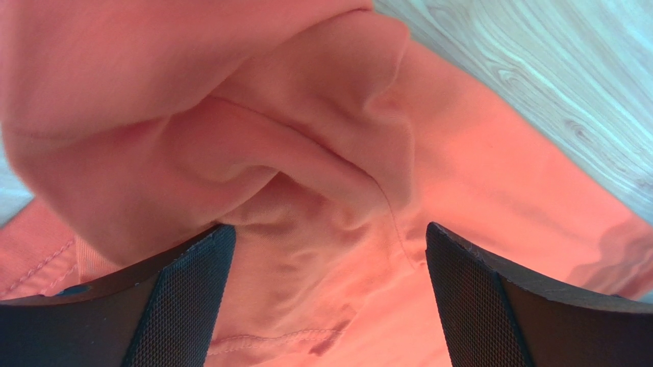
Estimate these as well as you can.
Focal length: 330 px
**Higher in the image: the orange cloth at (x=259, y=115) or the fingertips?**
The orange cloth at (x=259, y=115).

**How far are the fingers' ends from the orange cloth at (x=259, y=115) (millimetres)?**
58 mm.

